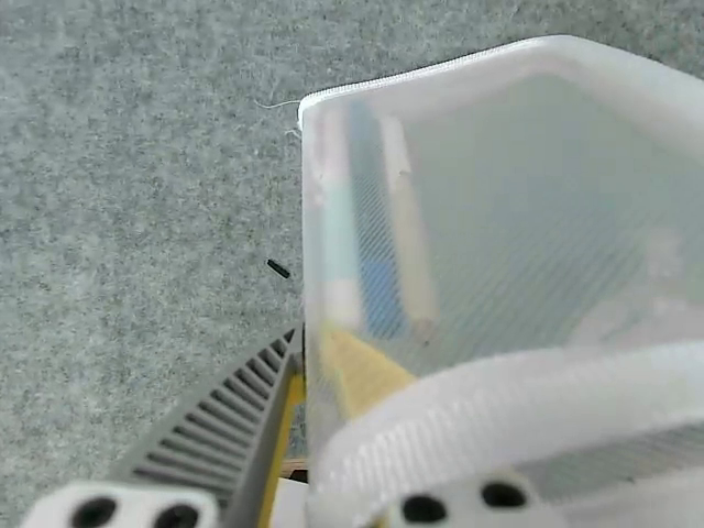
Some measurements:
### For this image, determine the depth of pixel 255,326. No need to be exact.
Maybe 25 centimetres.

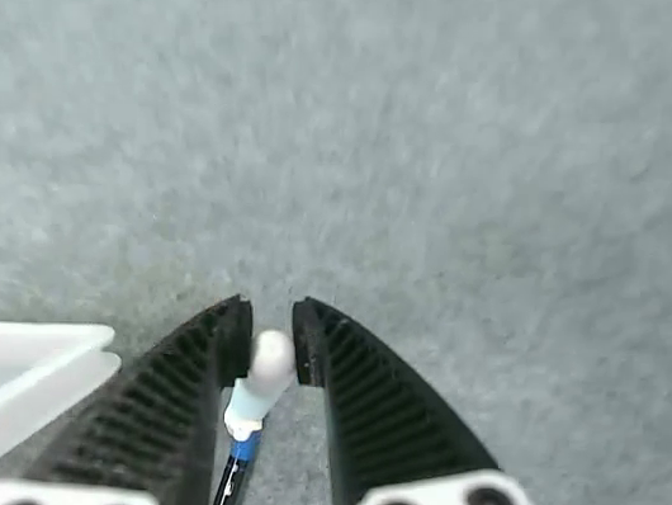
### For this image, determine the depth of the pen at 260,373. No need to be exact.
Maybe 14 centimetres.

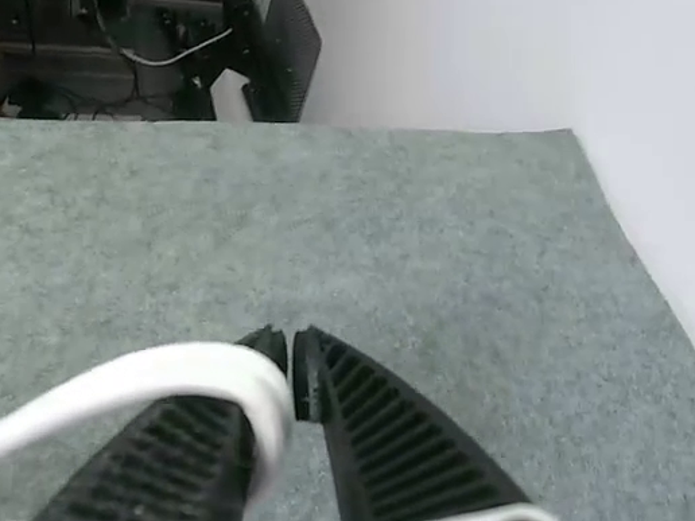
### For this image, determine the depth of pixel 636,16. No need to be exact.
Maybe 46 centimetres.

